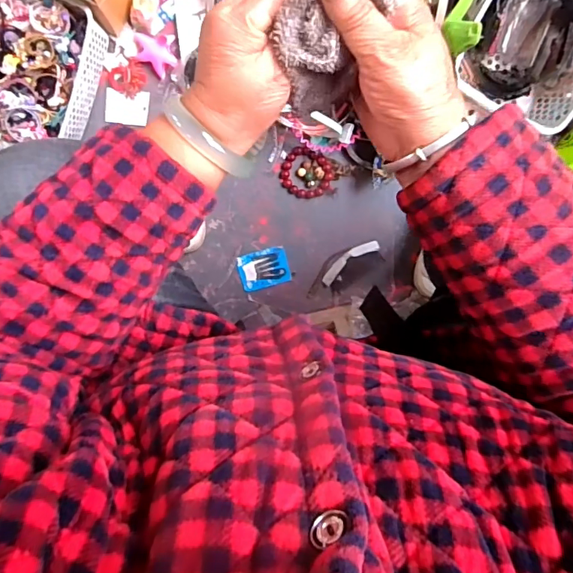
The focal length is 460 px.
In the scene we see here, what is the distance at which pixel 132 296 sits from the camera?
310 millimetres

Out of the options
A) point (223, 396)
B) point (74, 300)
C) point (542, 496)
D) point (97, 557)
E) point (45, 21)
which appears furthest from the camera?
point (45, 21)

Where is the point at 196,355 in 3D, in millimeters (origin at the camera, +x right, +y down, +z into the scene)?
(-58, 44, 304)

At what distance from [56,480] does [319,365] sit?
0.480 feet

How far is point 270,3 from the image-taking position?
0.25 meters

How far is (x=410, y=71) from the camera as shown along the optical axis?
24.4cm

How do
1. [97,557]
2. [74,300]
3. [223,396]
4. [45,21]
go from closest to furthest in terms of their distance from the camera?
[97,557], [223,396], [74,300], [45,21]

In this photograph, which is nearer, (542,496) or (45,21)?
(542,496)

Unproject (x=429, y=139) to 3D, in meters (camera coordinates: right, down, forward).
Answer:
(0.082, -0.085, 0.263)

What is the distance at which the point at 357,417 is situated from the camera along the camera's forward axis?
10.00 inches

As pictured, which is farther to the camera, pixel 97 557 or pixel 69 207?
pixel 69 207

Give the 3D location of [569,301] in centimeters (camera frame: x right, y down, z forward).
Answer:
(15.5, 0.7, 26.1)

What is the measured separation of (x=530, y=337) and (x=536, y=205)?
0.258ft

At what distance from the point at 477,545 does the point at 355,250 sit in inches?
24.68

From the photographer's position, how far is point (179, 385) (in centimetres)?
26.8

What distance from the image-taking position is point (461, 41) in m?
0.55

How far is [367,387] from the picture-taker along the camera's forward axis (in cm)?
27.9

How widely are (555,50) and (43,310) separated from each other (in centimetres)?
77.1

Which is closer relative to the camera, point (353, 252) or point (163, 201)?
point (163, 201)

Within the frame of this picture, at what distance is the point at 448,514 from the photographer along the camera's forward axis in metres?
0.21

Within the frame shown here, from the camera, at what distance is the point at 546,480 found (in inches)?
8.75

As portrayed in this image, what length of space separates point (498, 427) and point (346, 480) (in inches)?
3.97

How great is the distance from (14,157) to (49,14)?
1.537ft
